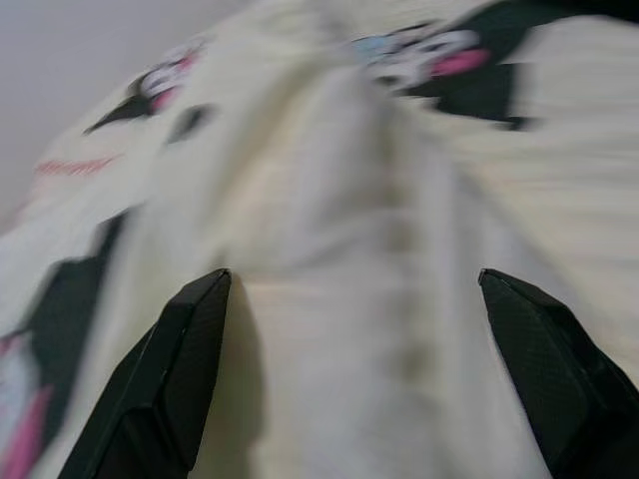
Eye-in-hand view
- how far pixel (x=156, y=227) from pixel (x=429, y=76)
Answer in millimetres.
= 267
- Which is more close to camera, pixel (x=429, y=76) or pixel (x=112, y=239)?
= pixel (x=112, y=239)
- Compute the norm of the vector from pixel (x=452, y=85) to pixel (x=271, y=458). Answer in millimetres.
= 282
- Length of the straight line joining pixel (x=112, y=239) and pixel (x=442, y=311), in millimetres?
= 112
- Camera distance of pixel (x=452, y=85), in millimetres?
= 295
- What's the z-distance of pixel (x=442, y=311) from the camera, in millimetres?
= 109
